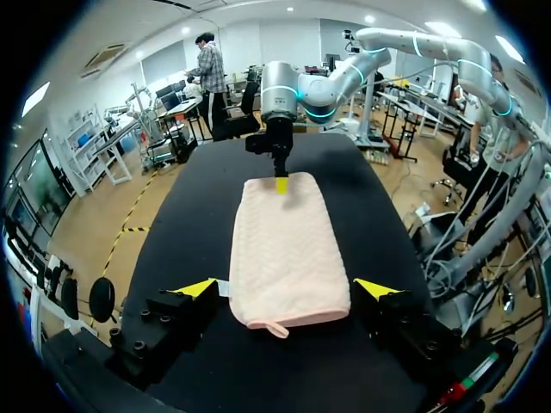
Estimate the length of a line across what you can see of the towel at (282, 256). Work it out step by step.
Actual span ≈ 20.3 cm
Edges: (229, 264), (339, 248)
Span in pixels = √((339 − 229)² + (264 − 248)²) = 111 px
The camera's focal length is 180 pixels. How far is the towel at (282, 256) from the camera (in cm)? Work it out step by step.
Distance from the camera = focal length × actual span / span in pixels = 180 × 20.3 / 111 = 32.9 cm
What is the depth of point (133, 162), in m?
2.360
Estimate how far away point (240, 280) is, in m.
0.294
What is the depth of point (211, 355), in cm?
22.0
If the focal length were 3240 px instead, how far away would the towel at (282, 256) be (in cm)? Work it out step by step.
Distance from the camera = focal length × actual span / span in pixels = 3240 × 20.3 / 111 = 592.5 cm
